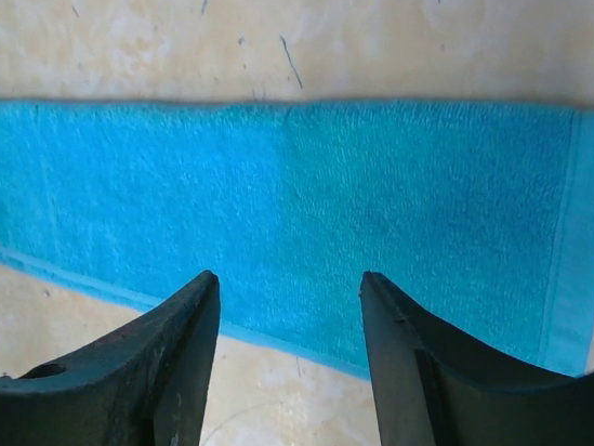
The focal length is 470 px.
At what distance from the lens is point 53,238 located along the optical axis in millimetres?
326

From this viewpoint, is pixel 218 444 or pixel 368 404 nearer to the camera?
pixel 368 404

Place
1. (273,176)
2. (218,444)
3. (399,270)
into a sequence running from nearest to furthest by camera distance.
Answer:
(399,270)
(273,176)
(218,444)

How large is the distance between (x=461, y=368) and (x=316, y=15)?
16.5cm

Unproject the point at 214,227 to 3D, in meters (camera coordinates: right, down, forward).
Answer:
(-0.043, 0.002, 0.245)

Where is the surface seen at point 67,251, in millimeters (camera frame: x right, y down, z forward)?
(-157, 20, 321)

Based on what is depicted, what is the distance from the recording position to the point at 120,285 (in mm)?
300

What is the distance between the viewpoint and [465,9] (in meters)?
0.16

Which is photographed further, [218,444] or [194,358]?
[218,444]

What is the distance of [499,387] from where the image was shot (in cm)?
5.8

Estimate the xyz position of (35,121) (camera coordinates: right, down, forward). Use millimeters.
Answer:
(-166, -64, 297)

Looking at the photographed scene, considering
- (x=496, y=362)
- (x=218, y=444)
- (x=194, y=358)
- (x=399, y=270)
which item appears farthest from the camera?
(x=218, y=444)

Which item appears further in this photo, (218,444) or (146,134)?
(218,444)

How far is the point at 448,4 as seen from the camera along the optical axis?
6.57 inches

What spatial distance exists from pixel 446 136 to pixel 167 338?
5.11 inches

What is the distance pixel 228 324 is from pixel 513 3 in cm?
20.0

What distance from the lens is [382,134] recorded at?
0.617ft

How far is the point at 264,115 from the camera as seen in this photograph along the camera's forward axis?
214mm

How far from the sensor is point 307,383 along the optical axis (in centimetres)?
24.2

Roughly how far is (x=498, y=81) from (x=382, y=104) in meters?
0.04

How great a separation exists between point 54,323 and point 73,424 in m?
0.35

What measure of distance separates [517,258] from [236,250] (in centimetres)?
13.2

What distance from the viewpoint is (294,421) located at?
0.830 ft
